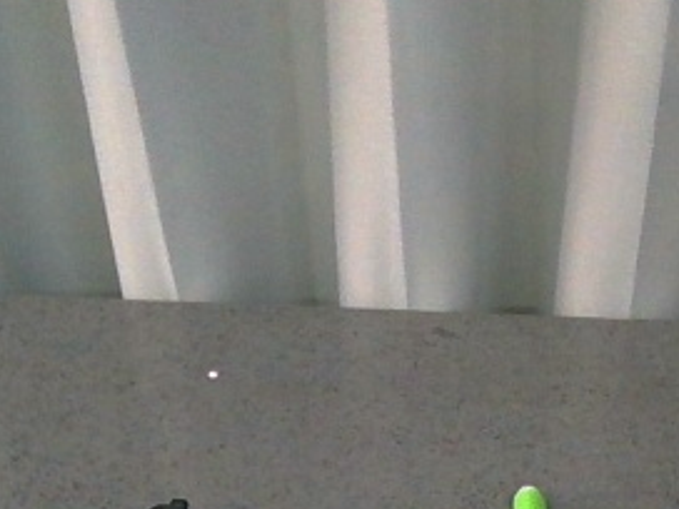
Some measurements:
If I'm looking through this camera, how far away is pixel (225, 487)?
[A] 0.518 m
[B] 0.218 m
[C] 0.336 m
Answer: [A]
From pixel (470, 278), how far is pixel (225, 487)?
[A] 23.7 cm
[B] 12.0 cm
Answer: [A]
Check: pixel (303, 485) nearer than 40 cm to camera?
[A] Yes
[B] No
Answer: [B]
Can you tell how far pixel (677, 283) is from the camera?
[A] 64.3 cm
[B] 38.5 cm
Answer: [A]
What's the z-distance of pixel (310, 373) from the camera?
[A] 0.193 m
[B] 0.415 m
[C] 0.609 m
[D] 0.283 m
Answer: [C]
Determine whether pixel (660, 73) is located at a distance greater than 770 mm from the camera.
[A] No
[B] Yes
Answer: [A]
